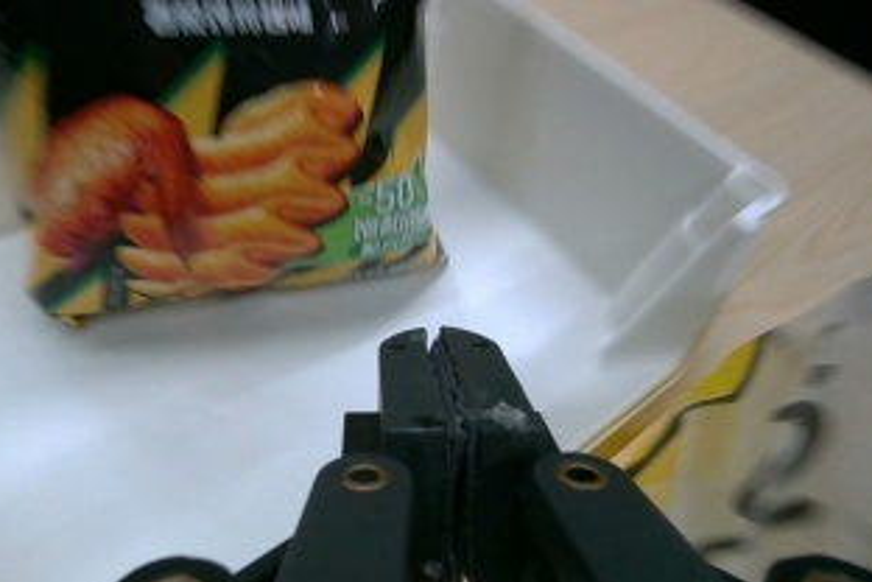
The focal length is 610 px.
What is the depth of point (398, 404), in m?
0.087
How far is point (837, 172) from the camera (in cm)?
38.1
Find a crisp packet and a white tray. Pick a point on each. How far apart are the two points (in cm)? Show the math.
Crisp packet: pixel (213, 118), depth ≈ 16.3 cm
White tray: pixel (29, 454), depth ≈ 18.1 cm
Offset in the image plane ≈ 11.2 cm
Depth offset = 18.1 − 16.3 = 1.8 cm
Straight-line distance = √(offset in the image plane² + depth offset²) = √(11.2² + 1.8²) = 11.3 cm
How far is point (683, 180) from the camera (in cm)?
22.4
